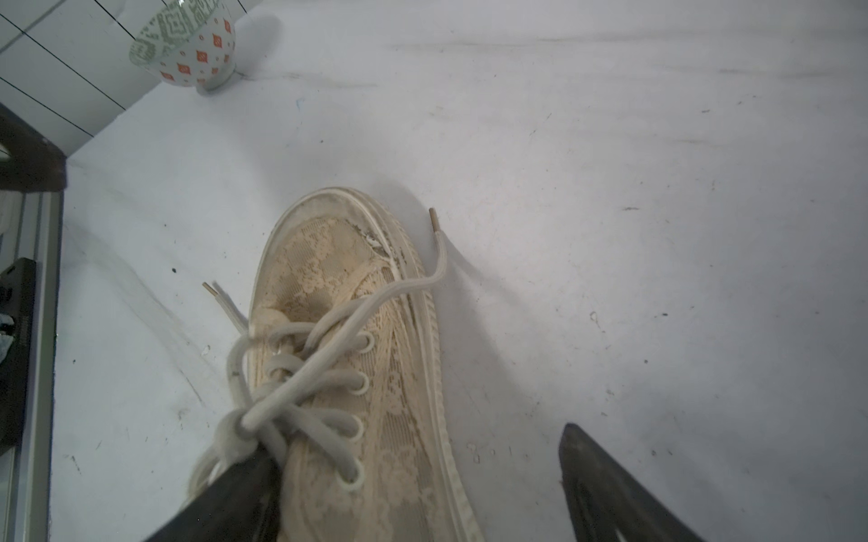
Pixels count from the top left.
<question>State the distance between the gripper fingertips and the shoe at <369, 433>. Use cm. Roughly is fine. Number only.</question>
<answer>2</answer>
